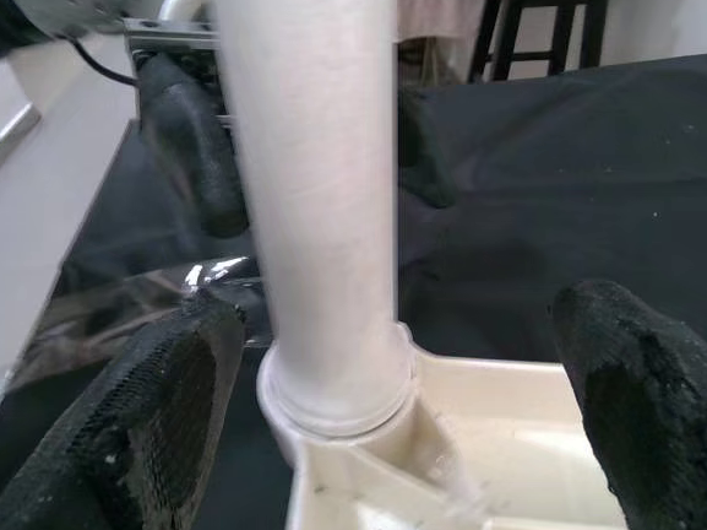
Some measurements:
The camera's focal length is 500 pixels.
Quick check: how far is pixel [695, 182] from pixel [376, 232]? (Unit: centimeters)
30.5 cm
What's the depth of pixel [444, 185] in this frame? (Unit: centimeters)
20.1 cm
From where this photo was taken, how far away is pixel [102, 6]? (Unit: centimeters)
24.3 cm
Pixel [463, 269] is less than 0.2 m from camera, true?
no
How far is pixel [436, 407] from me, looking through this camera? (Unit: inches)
9.0 in
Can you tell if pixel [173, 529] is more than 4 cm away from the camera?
yes
